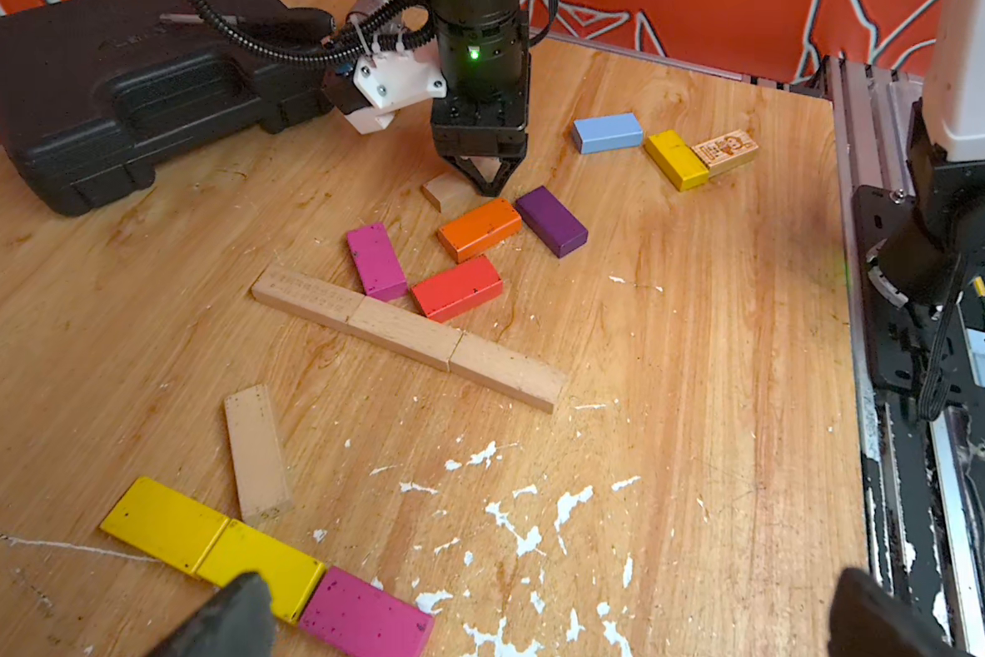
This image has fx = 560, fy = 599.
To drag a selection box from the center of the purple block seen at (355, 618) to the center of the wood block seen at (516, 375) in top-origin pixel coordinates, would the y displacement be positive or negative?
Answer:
Negative.
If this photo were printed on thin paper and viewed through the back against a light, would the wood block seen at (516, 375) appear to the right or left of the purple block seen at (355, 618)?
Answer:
Left.
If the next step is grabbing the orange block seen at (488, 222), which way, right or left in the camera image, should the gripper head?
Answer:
Left.
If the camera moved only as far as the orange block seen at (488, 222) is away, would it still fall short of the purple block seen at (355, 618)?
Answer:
No.
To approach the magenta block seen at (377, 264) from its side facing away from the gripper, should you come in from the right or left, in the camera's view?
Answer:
Left.
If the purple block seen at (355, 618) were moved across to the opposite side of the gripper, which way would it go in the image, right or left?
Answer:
Right.
